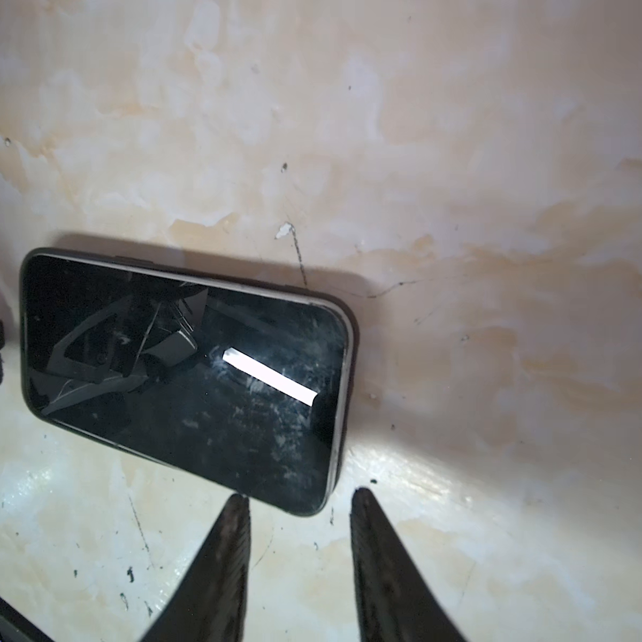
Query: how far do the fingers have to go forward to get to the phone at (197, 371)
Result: 5.0cm
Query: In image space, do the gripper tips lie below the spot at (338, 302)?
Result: Yes
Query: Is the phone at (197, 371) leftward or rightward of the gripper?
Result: Left
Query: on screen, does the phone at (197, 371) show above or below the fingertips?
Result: Above
